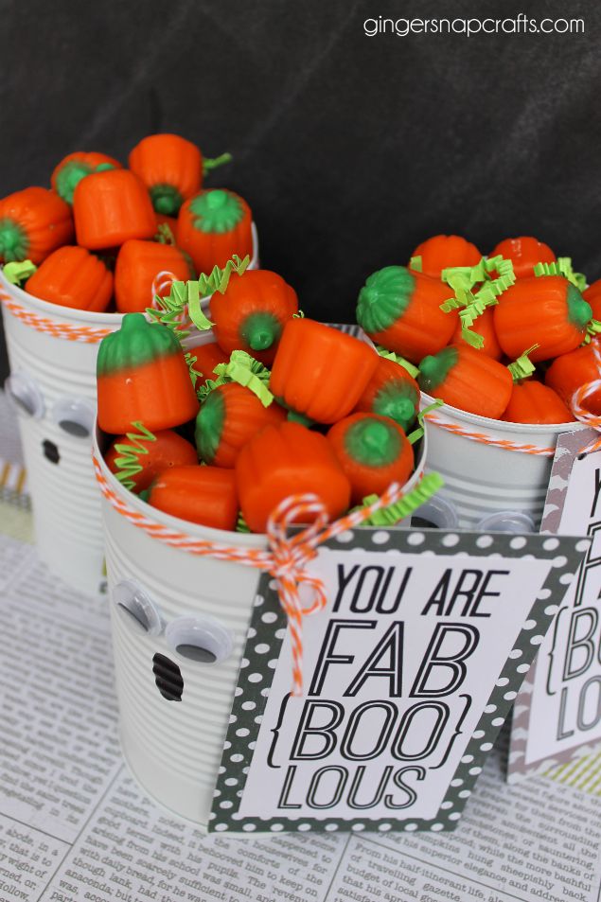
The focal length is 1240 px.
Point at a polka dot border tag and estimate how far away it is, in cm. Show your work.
Location: (487, 720)
Edges: (209, 820), (575, 539)
Apparent size = √((575 − 209)² + (820 − 539)²) = 461 px
Actual size ≈ 9.8 cm
Distance from the camera = focal length × actual size / apparent size = 1240 × 9.8 / 461 = 26.4 cm
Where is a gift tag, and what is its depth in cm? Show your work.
Location: (388, 680)
Edges: (209, 828), (541, 536)
Apparent size = √((541 − 209)² + (828 − 536)²) = 442 px
Actual size ≈ 9.5 cm
Distance from the camera = focal length × actual size / apparent size = 1240 × 9.5 / 442 = 26.7 cm
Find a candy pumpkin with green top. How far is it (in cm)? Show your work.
Location: (143, 378)
Edges: (131, 313), (153, 431)
Apparent size = √((153 − 131)² + (431 − 313)²) = 120 px
Actual size ≈ 2.5 cm
Distance from the camera = focal length × actual size / apparent size = 1240 × 2.5 / 120 = 25.8 cm
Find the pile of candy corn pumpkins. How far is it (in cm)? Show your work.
Location: (254, 409)
Edges: (100, 400), (415, 417)
Apparent size = √((415 − 100)² + (417 − 400)²) = 315 px
Actual size ≈ 6.5 cm
Distance from the camera = focal length × actual size / apparent size = 1240 × 6.5 / 315 = 25.6 cm
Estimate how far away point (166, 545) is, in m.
0.247
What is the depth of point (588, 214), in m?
0.341
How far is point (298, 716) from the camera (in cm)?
26.9
